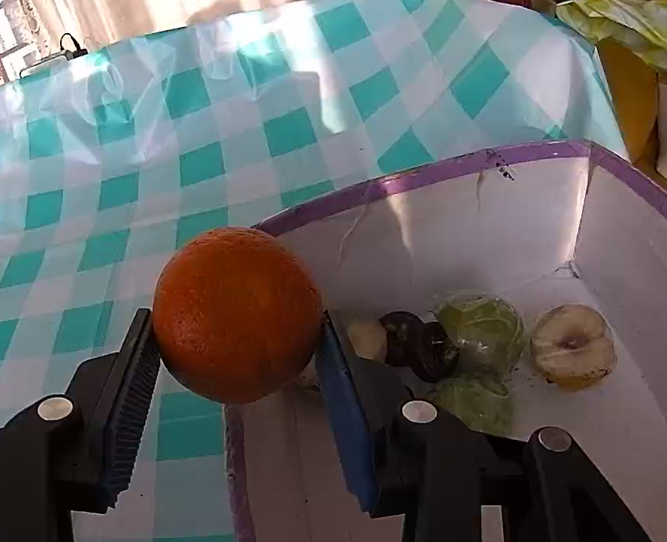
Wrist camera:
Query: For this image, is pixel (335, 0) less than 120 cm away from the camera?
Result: Yes
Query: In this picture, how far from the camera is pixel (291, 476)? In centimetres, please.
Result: Roughly 24.5 cm from the viewpoint.
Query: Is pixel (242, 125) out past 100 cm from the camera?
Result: No
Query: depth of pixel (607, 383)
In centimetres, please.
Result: About 27.0 cm from the camera.
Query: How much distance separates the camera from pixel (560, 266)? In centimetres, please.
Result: 34.2 cm, roughly.
